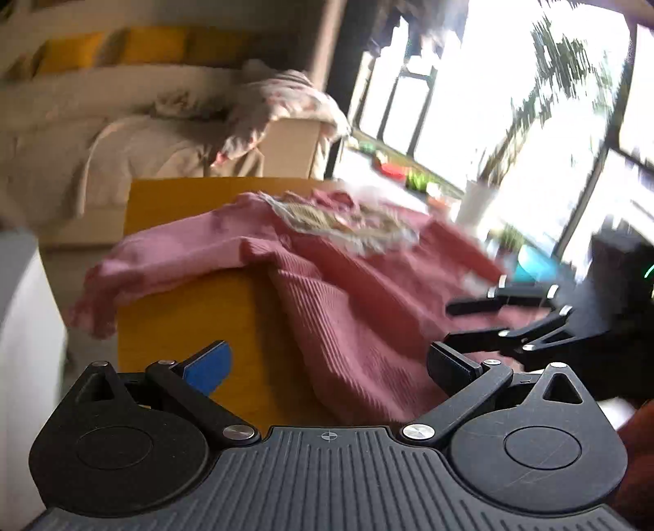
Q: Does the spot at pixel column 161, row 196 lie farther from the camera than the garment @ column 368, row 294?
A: yes
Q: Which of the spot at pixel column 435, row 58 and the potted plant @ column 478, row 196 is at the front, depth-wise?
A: potted plant @ column 478, row 196
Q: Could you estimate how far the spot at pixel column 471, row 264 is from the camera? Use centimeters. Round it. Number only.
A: 45
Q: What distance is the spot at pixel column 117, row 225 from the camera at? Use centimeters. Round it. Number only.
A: 91
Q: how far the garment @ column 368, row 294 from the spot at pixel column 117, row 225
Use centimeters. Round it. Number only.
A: 103
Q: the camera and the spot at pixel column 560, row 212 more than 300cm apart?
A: no
